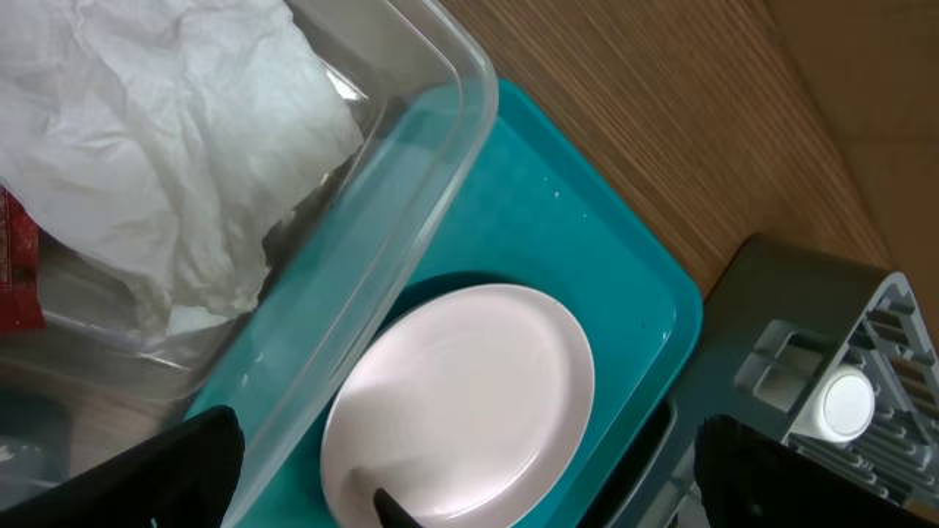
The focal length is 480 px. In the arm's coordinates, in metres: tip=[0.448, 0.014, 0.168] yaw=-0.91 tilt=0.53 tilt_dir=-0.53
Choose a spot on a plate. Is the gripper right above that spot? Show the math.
Plate: at (461, 411)
Where the gripper would land: (368, 321)
Error right in the image ≈ 0.085 m
Error up in the image ≈ -0.114 m
Image right, in the arm's axes = (cos(yaw), sin(yaw)) = (cos(-0.91), sin(-0.91)) = (0.614, -0.790)
Image up, in the arm's axes = (-sin(yaw), cos(yaw)) = (0.790, 0.614)
Move = error right · image right + error up · image up = 0.085 · (0.614, -0.790) + (-0.114) · (0.790, 0.614) = (-0.038, -0.137) m
Goal = tip + move = (0.448, 0.014) + (-0.038, -0.137) = (0.410, -0.123) m
Distance to move = √((-0.038)² + (-0.137)²) = 0.142 m
Lined up (within 0.02 m)? 0.142 ≥ 0.02, so no
